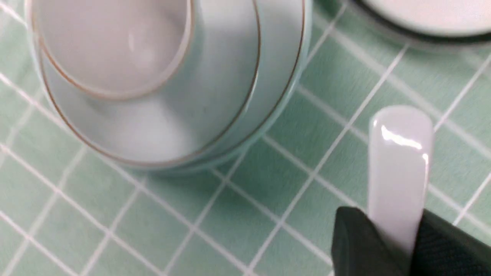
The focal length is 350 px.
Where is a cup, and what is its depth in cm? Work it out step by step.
Pixel: (115, 42)
Edge pixels: (41, 50), (187, 50)
Size in the image = 187 - 41 = 146 px
Physical size ≈ 6.9 cm
Depth = focal length * physical size / size in the image = 350 * 6.9 / 146 = 16.5 cm
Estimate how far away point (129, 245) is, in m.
0.252
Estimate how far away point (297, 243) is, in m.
0.244
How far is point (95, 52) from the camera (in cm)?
16.0
